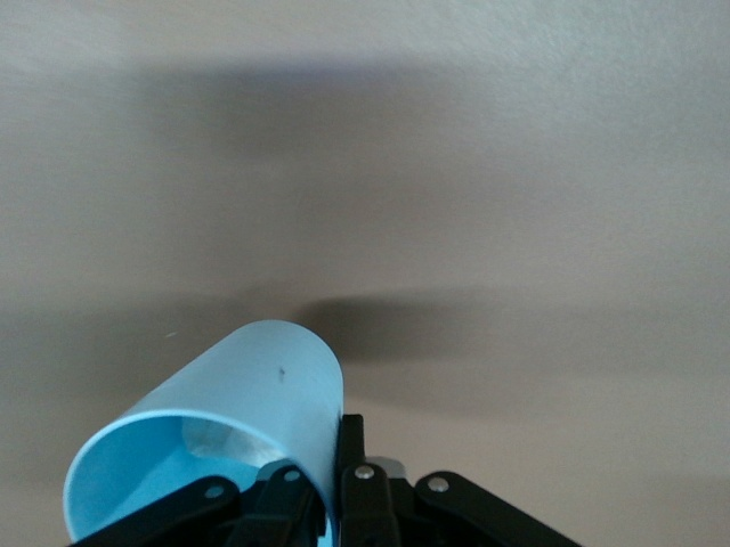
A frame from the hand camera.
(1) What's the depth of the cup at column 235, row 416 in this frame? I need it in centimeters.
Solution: 11.4
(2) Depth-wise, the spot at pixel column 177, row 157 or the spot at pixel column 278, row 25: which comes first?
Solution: spot at pixel column 278, row 25
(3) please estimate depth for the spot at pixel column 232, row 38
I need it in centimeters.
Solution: 16.8
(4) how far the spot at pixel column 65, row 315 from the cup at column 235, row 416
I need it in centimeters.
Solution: 17.3
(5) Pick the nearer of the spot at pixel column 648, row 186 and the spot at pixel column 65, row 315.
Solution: spot at pixel column 648, row 186
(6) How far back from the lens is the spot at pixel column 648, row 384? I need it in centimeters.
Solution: 21.6
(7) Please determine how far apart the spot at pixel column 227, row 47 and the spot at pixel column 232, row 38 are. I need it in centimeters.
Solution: 0.4
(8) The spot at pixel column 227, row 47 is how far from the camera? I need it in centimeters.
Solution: 17.0
